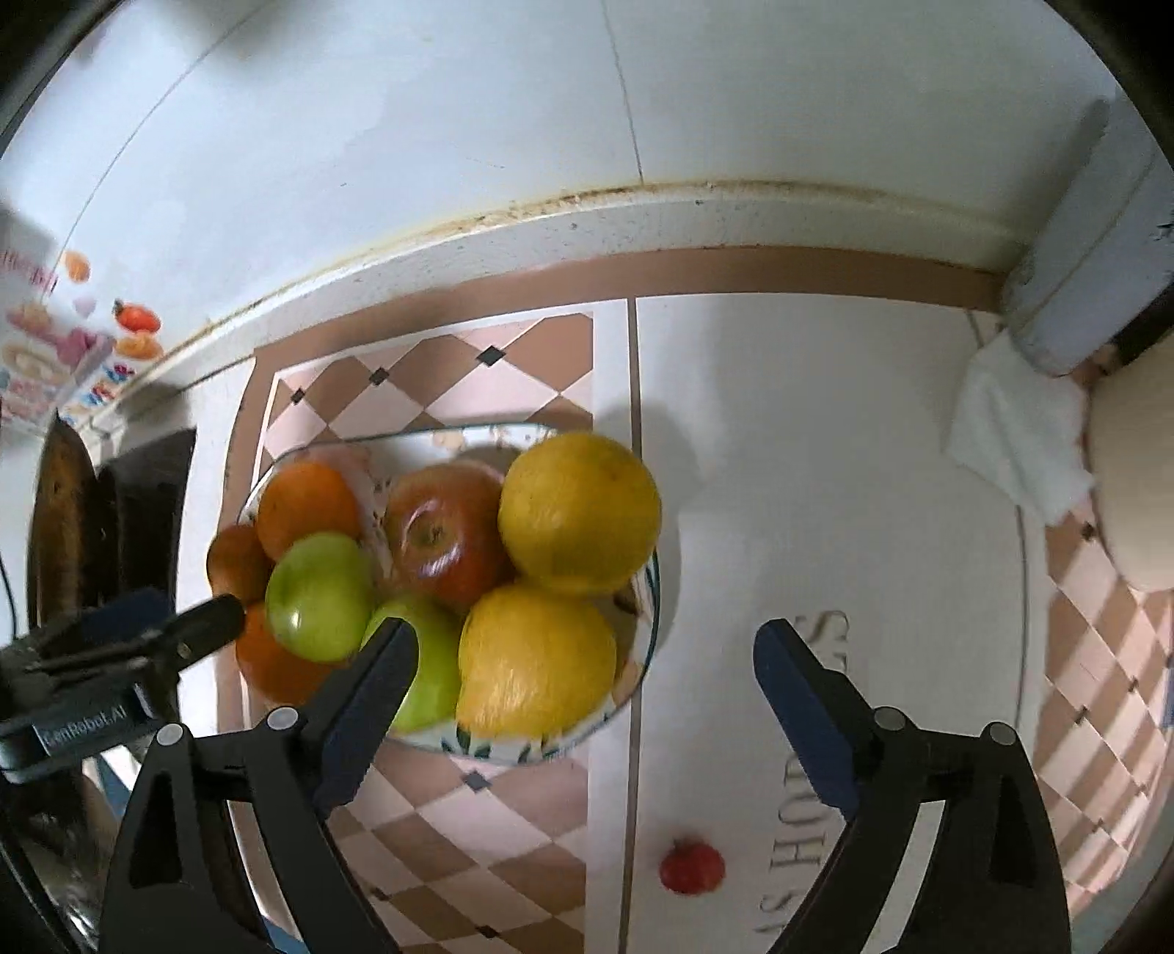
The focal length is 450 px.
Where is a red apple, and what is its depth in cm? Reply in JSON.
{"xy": [445, 532], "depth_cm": 16.4}
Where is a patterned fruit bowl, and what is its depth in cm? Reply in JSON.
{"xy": [646, 610], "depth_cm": 17.8}
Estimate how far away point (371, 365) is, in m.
0.27
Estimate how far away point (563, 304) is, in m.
0.25
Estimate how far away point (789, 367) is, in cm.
21.3
